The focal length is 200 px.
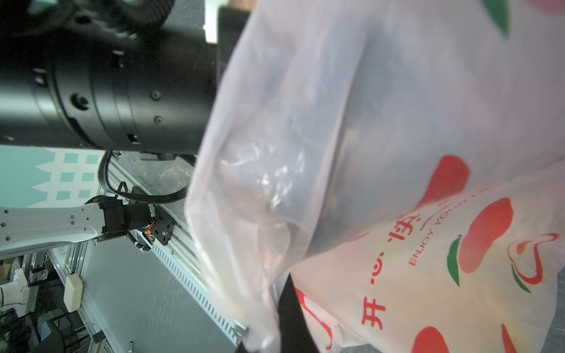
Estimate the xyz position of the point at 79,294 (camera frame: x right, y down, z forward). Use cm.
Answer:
(-73.0, 43.3, 72.6)

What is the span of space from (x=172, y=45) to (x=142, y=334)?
0.759 metres

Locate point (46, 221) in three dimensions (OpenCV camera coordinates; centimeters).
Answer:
(-36.7, 7.8, 31.3)

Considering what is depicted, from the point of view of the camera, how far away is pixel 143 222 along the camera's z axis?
49.8 cm

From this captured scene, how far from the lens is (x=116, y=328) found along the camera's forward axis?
0.620 metres

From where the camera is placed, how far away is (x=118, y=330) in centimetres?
61.5

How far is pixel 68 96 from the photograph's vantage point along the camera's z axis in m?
0.077

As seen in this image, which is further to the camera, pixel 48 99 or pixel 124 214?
pixel 124 214

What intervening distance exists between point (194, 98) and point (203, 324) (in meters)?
0.536

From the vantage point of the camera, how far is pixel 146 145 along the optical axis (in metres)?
0.092

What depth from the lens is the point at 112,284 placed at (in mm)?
640

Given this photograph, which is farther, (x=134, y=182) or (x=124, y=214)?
(x=134, y=182)

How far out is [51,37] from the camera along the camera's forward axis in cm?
7.4

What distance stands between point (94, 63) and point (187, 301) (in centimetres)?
54.6

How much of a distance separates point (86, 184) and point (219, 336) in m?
0.640

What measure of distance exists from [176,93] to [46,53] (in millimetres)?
47

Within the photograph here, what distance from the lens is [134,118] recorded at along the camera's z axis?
82 millimetres

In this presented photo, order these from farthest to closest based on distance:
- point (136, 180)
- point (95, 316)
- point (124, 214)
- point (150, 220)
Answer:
point (95, 316) → point (136, 180) → point (150, 220) → point (124, 214)

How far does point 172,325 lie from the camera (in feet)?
1.644

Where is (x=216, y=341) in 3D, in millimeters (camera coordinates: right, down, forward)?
(-137, 353, 434)

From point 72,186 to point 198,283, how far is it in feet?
1.787

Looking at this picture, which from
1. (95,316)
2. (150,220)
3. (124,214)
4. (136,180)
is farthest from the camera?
(95,316)

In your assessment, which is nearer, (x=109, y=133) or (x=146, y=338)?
(x=109, y=133)
